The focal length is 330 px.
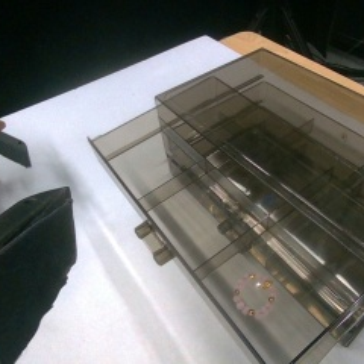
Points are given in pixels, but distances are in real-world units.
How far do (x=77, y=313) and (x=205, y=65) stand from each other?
401 millimetres

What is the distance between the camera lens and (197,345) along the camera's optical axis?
25.5cm

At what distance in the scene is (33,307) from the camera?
0.072m

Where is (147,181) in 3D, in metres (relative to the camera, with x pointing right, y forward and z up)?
(-0.038, 0.375, 0.001)

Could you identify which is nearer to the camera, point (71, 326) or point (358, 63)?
point (71, 326)

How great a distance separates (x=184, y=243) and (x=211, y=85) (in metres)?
0.154

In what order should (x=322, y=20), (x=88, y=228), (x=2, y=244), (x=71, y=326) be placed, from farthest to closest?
(x=322, y=20) > (x=88, y=228) > (x=71, y=326) > (x=2, y=244)

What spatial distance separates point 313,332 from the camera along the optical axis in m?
0.248

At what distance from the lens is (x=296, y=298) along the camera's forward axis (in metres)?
0.265

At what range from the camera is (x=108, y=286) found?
0.298 m

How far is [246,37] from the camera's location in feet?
1.994

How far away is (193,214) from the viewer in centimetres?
33.6

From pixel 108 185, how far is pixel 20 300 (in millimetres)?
316

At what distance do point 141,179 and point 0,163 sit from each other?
0.192 meters

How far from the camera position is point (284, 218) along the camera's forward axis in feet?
0.761

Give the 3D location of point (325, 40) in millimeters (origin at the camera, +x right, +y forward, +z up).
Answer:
(680, 1518, 673)

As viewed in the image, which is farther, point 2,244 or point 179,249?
point 179,249
